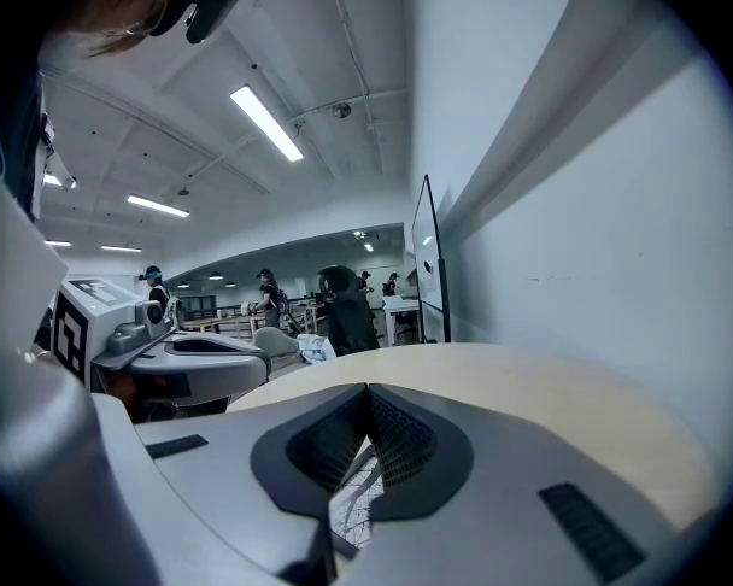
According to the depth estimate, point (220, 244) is 370 cm from the camera.
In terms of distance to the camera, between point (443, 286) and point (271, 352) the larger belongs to point (271, 352).
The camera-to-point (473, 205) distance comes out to 100 cm.
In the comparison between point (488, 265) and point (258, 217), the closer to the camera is point (488, 265).
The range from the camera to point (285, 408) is 7 cm.
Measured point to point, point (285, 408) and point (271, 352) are 163 cm apart.
